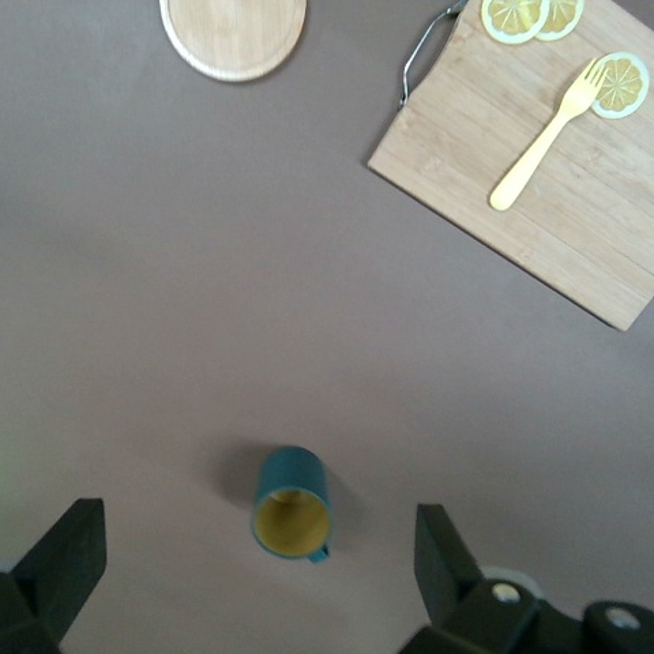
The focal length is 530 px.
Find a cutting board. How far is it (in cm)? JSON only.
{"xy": [624, 194], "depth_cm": 52.4}
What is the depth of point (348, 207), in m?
0.54
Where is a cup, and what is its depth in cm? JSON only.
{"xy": [292, 521], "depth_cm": 57.8}
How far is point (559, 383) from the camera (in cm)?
58.8
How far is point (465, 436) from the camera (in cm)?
60.4
